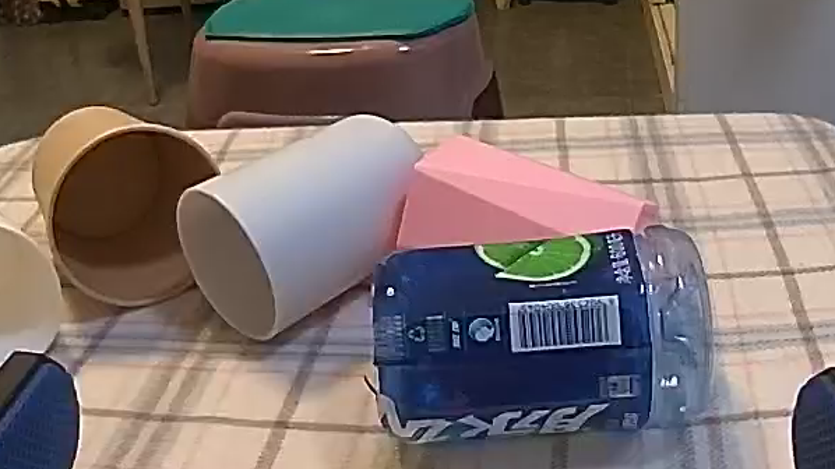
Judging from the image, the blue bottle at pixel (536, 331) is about 11.1 centimetres long.
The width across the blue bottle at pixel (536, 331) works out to 6.6 centimetres.
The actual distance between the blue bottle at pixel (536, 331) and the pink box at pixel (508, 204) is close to 8.5 centimetres.
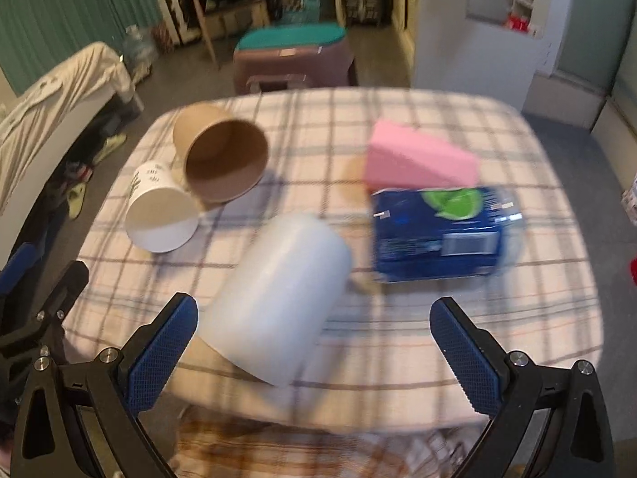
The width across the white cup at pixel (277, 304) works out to 6.4 centimetres.
